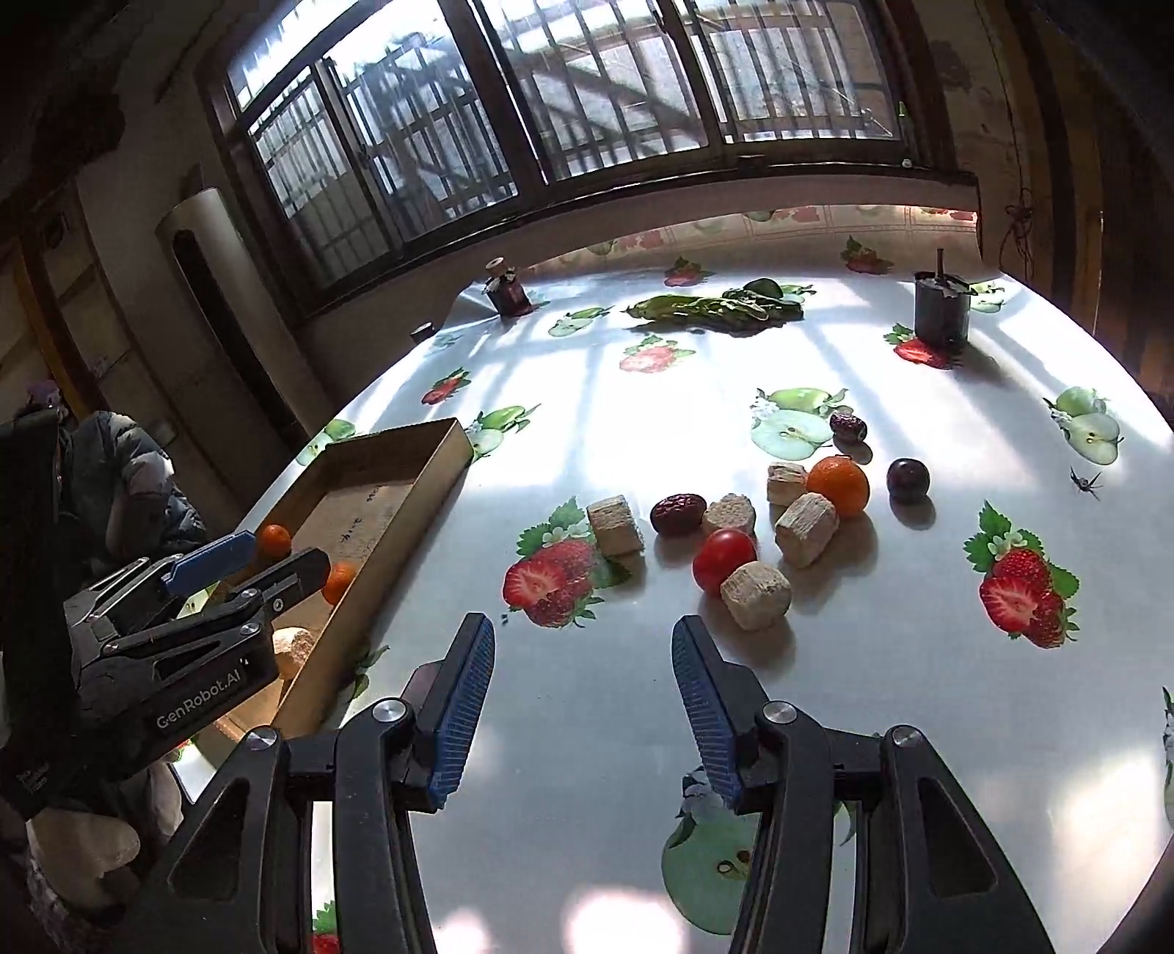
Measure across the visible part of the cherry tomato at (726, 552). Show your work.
Real size ≈ 3.2 cm
Opposite edges: (698, 583), (745, 534)
Apparent size = √((745 − 698)² + (583 − 534)²) = 68 px
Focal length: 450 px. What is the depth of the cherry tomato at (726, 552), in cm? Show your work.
Distance from the camera = focal length × real size / apparent size = 450 × 3.2 / 68 = 21.2 cm
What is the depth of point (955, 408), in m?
0.237
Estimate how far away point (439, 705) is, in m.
0.080
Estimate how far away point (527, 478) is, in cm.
33.0
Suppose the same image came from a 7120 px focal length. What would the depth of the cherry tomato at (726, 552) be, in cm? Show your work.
Distance from the camera = focal length × real size / apparent size = 7120 × 3.2 / 68 = 335.1 cm
